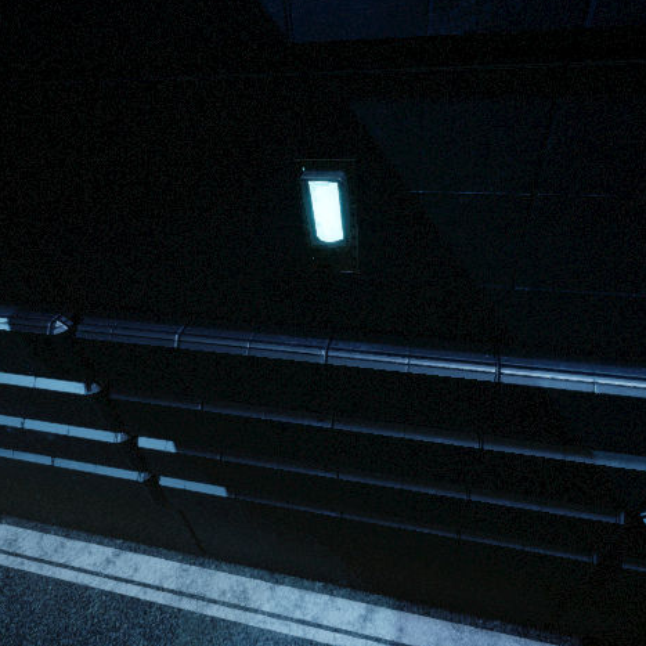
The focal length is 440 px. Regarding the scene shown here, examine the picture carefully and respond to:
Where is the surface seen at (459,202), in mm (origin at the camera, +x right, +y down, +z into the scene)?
(950, -834, 3057)

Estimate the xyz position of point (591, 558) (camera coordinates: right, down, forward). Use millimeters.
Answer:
(3157, 2764, 5163)

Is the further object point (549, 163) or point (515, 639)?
point (515, 639)

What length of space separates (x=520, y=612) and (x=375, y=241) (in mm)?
6816

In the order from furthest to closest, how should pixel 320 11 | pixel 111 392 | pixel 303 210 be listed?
pixel 111 392 > pixel 303 210 > pixel 320 11

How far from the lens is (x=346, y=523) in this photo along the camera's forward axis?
5907 mm

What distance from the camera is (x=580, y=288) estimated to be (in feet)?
10.7

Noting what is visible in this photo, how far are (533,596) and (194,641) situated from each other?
5526 mm

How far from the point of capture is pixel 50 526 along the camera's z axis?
9.29m

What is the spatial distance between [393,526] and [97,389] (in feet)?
13.3

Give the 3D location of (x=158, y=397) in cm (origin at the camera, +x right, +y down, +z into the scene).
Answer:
(-189, 86, 511)

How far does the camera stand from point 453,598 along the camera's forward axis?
7.15 metres

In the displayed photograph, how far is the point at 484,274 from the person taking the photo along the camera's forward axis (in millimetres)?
3360

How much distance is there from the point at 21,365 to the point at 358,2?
17.1ft

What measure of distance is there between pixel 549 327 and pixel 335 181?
2056mm

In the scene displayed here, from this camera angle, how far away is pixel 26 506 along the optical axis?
8.88 metres

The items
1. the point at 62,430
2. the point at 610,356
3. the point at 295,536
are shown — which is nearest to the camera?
the point at 610,356

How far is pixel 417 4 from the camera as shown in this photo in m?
2.25

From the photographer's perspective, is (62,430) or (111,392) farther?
(62,430)

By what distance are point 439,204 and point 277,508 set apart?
4723 millimetres

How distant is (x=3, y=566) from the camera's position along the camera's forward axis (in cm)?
872

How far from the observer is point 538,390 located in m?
3.69

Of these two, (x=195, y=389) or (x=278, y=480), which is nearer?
(x=195, y=389)
